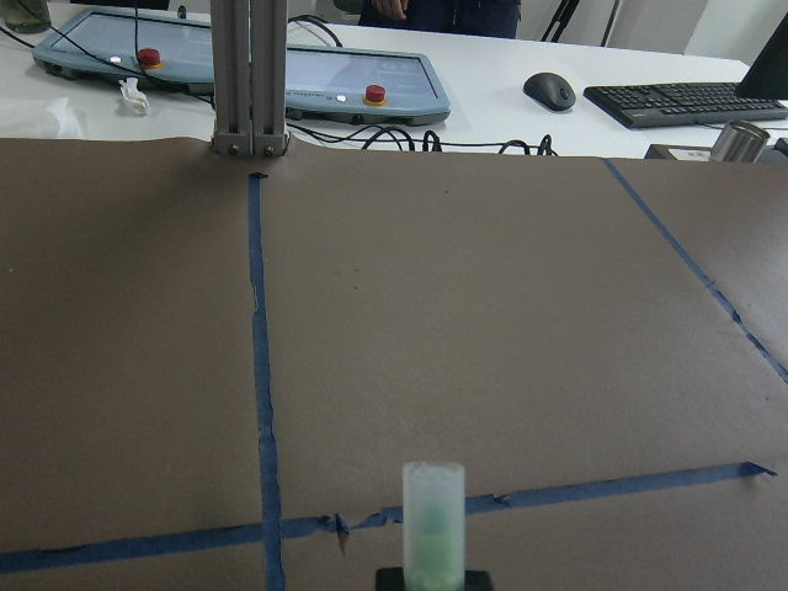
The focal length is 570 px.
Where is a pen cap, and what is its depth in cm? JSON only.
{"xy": [434, 485], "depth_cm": 15.0}
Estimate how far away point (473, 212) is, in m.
0.549
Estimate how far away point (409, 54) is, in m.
1.015
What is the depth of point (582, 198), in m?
0.598
